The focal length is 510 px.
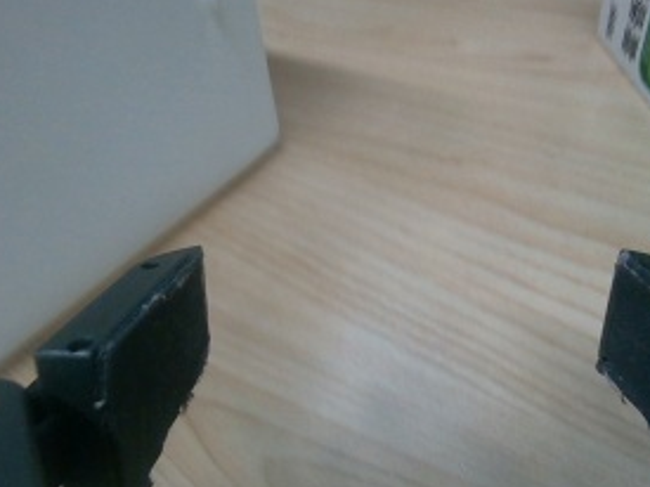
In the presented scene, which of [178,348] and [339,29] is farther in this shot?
[339,29]

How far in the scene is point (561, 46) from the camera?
0.823ft

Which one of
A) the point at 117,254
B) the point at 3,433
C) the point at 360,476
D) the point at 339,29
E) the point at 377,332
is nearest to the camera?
the point at 3,433

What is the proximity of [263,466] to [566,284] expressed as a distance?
99 mm

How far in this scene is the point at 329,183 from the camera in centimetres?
19.7

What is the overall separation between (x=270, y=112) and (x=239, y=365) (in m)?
0.102

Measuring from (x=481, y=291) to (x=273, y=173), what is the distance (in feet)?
0.317

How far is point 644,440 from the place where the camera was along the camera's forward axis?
0.372 ft

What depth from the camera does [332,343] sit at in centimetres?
14.6

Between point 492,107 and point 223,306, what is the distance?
0.468 ft

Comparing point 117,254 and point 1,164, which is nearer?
point 1,164

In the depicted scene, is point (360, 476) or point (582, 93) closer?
point (360, 476)

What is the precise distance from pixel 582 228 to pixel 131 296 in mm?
141

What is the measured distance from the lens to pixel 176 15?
0.151m

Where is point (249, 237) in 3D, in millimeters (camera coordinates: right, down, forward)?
(-26, -2, 182)

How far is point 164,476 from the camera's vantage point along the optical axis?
0.413 ft

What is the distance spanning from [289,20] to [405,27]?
74mm

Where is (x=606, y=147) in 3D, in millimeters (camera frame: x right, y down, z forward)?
(107, -36, 190)

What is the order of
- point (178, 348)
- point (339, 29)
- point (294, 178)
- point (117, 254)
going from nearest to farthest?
point (178, 348), point (117, 254), point (294, 178), point (339, 29)

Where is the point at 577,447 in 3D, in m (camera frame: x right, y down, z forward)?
(0.059, 0.048, 0.115)

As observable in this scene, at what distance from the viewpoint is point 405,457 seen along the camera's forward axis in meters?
0.120

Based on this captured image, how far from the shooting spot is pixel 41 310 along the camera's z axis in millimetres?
152

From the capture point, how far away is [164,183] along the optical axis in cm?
17.1
